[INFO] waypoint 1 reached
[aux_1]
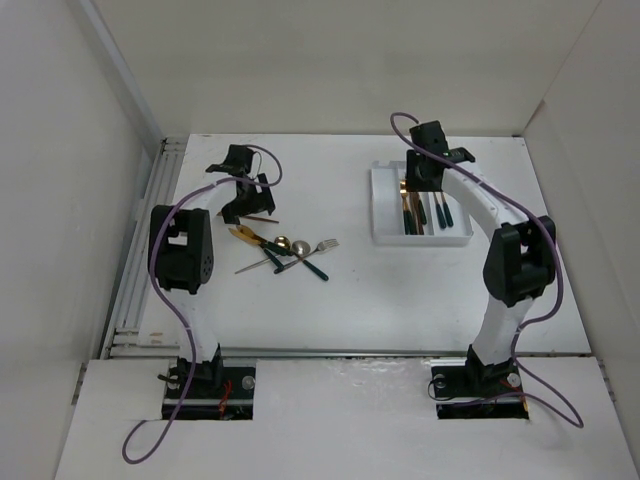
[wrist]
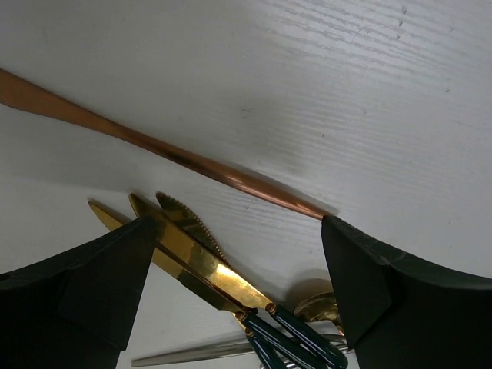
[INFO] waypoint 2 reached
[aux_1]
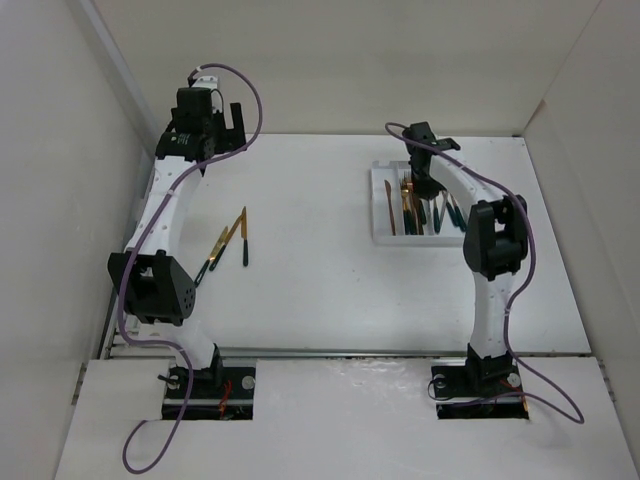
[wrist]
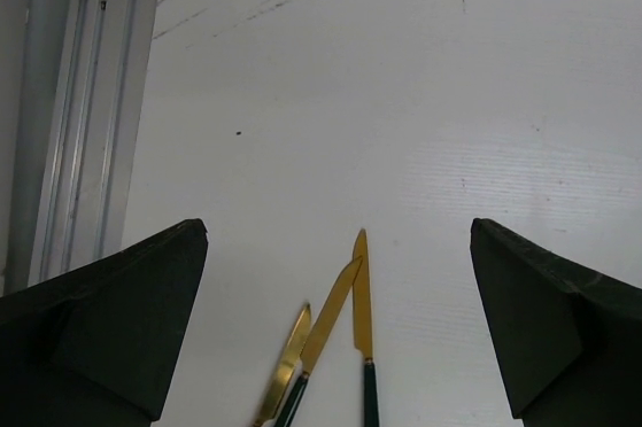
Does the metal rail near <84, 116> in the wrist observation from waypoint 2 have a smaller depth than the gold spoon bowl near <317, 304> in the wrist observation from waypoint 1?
Nope.
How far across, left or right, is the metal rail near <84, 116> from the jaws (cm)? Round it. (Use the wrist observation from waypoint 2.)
26 cm to the left.
